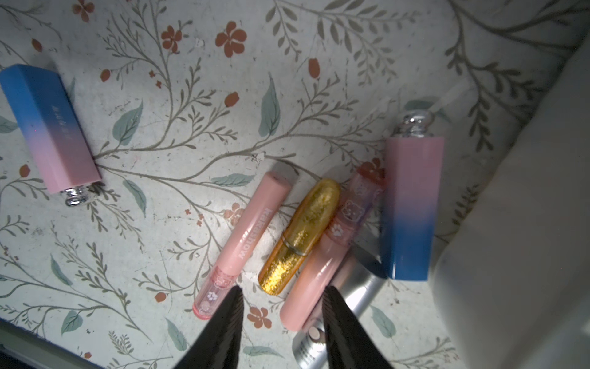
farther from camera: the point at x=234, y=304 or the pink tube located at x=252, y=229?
pink tube located at x=252, y=229

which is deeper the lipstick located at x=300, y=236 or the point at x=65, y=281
point at x=65, y=281

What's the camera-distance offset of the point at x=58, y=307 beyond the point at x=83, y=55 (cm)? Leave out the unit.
4.8

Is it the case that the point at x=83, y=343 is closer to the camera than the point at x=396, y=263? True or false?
False

